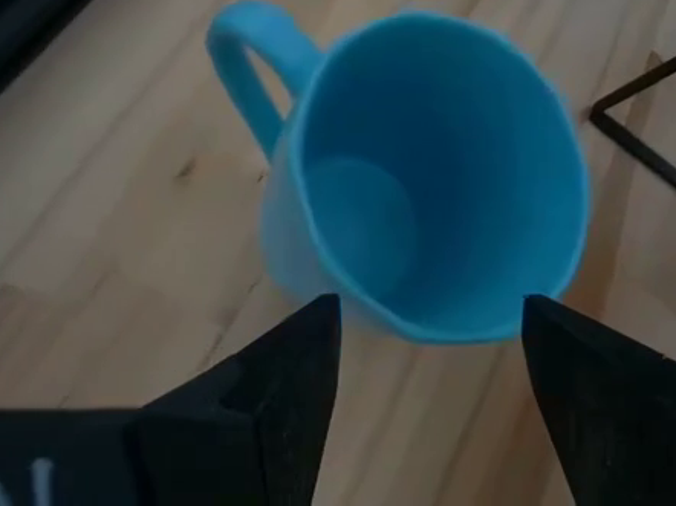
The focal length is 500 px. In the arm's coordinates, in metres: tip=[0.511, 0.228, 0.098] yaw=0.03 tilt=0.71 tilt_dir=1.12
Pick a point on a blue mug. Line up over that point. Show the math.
Blue mug: at (424, 220)
Going straight down, the gripper lands at: (436, 322)
Gap right in the image ≈ 0.030 m, ignoring height (the point only appears left of the landing spot because of the viewpoint)
Gap up in the image ≈ 0.048 m
Image right, in the arm's axes = (cos(yaw), sin(yaw)) = (cos(0.03), sin(0.03)) = (1.000, 0.030)
Image up, in the arm's axes = (-sin(yaw), cos(yaw)) = (-0.030, 1.000)
Move = gap right × image right + gap up × image up = 0.030 × (1.000, 0.030) + 0.048 × (-0.030, 1.000) = (0.029, 0.049) m
Target = tip + move = (0.511, 0.228) + (0.029, 0.049) = (0.540, 0.277) m
Distance to move = √(0.029² + 0.049²) = 0.057 m
Already lined up (within 0.02 m)? 0.057 ≥ 0.02, so no
